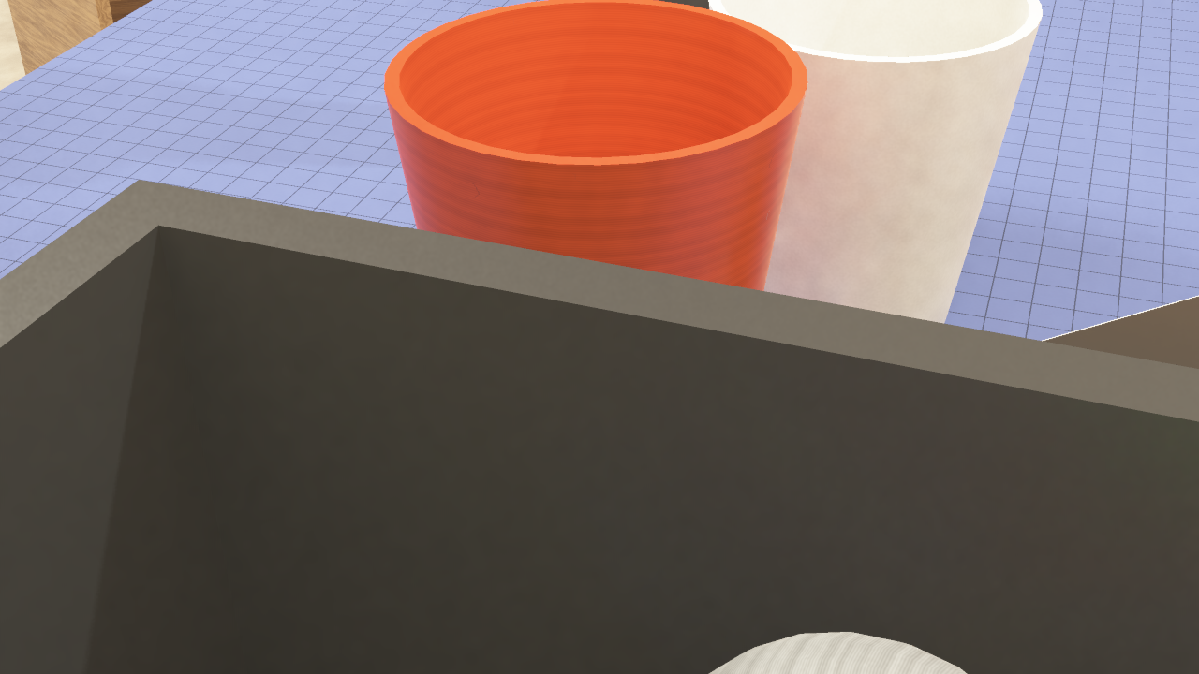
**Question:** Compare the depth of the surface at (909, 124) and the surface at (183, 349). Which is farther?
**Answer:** Probably the surface at (909, 124).

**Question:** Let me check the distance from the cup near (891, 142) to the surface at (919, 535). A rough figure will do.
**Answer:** Somewhere around 7 in.

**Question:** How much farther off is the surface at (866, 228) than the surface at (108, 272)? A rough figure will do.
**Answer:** About 6 in further away.

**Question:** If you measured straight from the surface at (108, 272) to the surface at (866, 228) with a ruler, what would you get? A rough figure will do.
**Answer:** 8 in

